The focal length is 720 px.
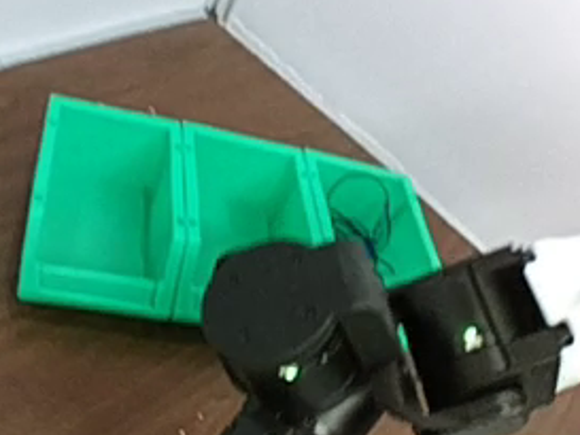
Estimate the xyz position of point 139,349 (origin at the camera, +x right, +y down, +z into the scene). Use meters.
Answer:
(-0.119, 0.105, 0.553)

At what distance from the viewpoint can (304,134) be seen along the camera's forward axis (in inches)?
33.38

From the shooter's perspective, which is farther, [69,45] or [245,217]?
[69,45]

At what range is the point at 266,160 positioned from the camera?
0.67 meters

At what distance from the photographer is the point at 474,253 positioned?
32.55 inches

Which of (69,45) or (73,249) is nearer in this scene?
(73,249)

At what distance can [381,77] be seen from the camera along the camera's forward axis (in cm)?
89.8

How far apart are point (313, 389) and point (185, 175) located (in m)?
0.34

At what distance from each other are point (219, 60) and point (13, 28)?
26.7 centimetres

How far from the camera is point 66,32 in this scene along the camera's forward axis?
79.6cm

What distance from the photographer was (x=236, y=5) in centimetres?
99.0

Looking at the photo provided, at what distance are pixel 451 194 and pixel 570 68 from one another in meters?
0.23

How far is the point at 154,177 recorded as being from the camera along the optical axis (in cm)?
65.6

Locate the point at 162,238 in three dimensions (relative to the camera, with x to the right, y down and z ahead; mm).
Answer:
(-103, 17, 575)

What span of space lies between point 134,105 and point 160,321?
0.928ft

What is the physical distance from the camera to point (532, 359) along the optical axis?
0.31m

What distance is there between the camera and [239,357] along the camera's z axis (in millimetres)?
267

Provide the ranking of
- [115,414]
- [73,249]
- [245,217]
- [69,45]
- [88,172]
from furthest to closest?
[69,45] > [245,217] > [88,172] > [73,249] > [115,414]

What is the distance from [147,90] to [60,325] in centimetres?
34.1

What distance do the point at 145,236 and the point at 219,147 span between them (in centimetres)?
10.6

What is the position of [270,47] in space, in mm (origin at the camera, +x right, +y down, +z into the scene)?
(-26, -238, 983)

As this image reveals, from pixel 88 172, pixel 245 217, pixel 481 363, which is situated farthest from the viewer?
pixel 245 217

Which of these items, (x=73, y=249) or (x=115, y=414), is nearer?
(x=115, y=414)
